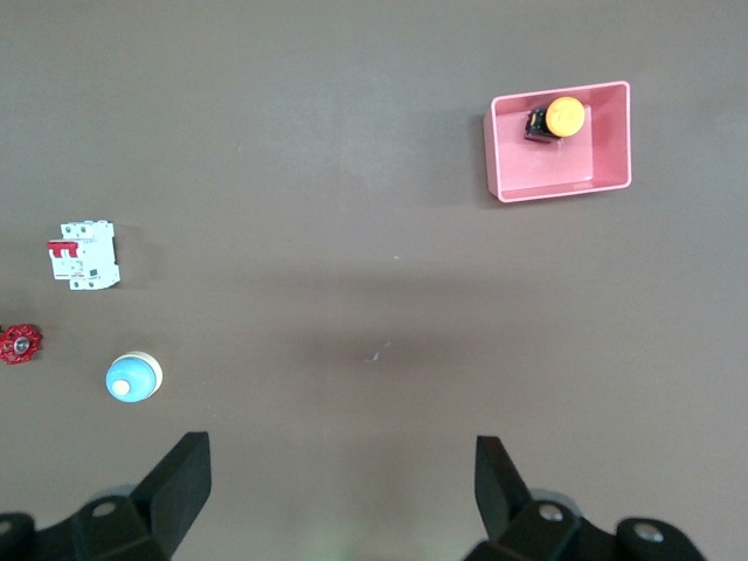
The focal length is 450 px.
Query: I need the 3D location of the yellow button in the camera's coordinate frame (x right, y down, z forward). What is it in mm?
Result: (191, -171, 456)
